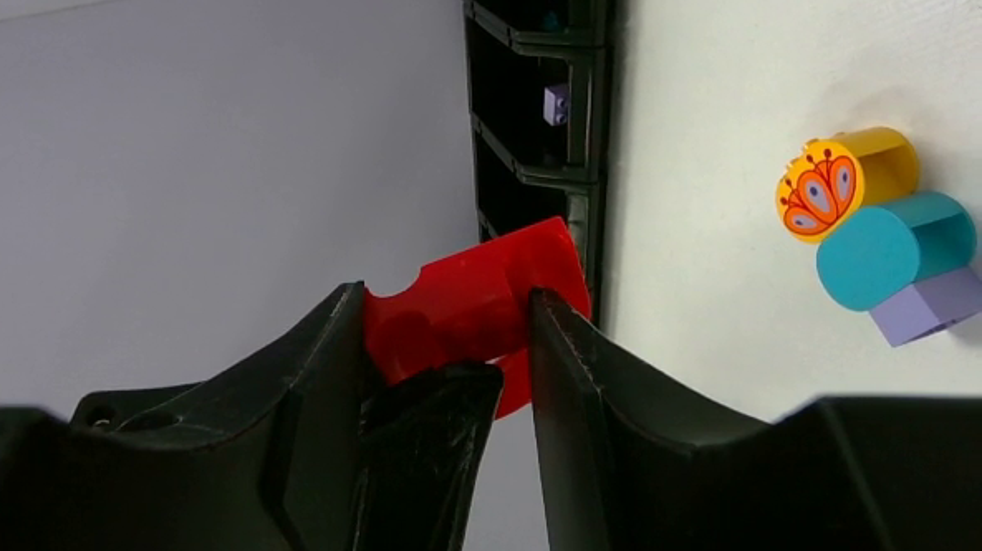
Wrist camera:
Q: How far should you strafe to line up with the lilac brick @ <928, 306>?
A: 20.1 centimeters right
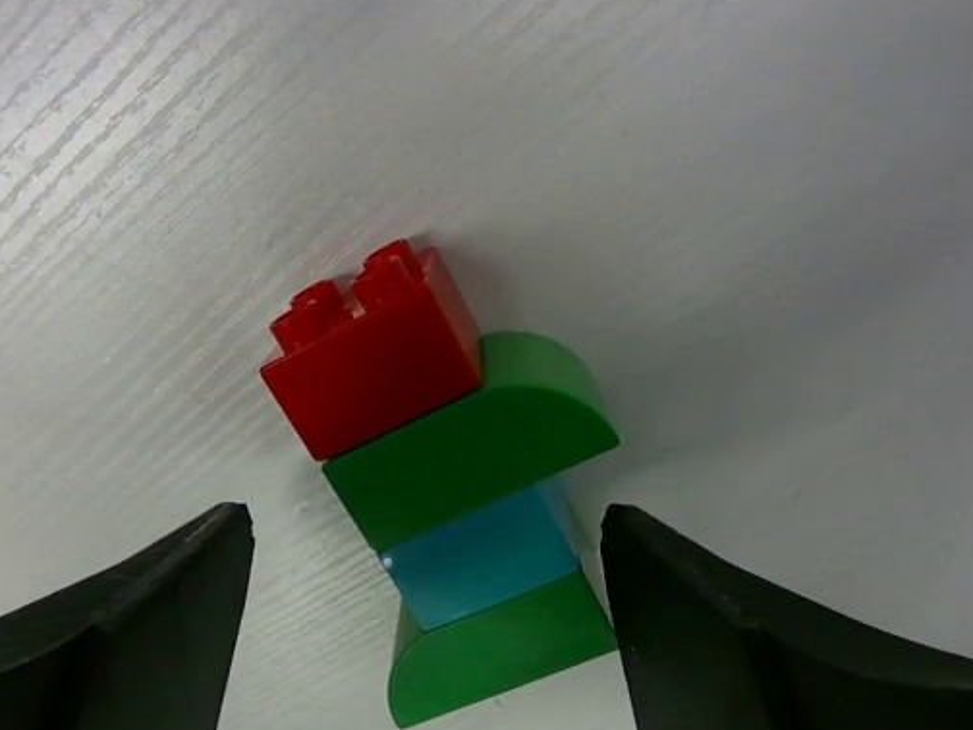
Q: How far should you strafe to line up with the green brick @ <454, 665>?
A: 0.6 centimeters right
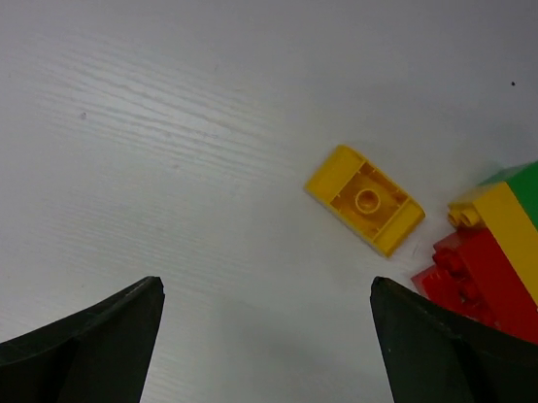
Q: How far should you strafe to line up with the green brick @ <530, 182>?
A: 12.9 centimeters right
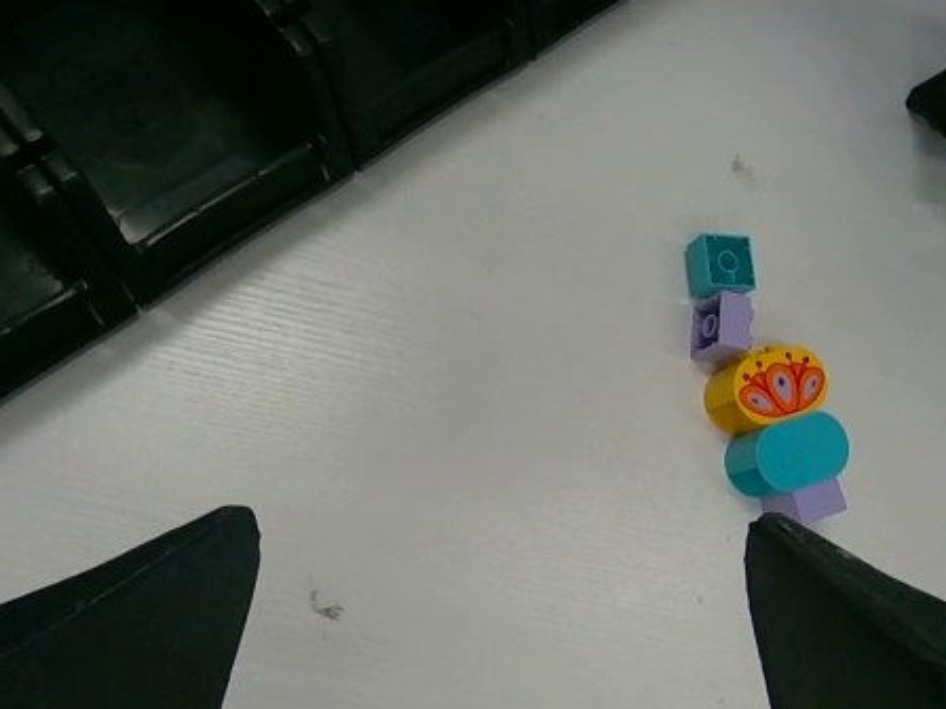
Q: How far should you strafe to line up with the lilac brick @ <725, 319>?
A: 11.2 centimeters right
